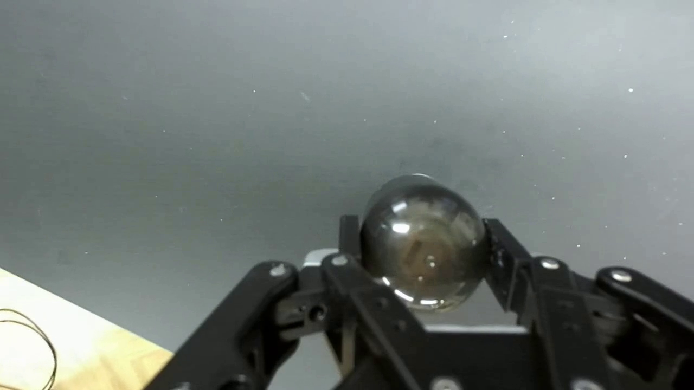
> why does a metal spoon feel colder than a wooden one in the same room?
metal conducts heat away from your hand faster than wood does.
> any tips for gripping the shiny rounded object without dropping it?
grip it evenly around its widest part
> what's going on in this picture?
a black gripper is around a shiny, rounded metallic object above a speckled grey surface, with a bit of light wood and a thin cord in the bottom left corner.
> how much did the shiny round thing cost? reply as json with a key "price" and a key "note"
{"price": null, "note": "can't tell the price from a photo"}
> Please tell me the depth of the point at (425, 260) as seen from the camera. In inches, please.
around 5.9 inches
